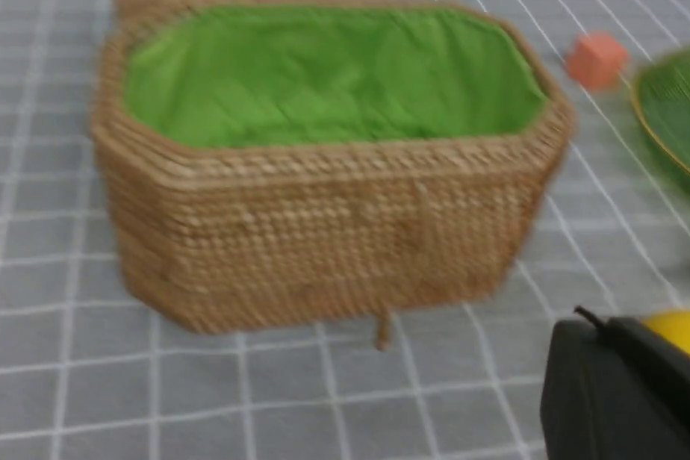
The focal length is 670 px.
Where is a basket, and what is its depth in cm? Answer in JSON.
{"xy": [277, 237], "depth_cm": 34.8}
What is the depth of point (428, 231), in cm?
36.8
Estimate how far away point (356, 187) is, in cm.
33.4
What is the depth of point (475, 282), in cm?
41.3
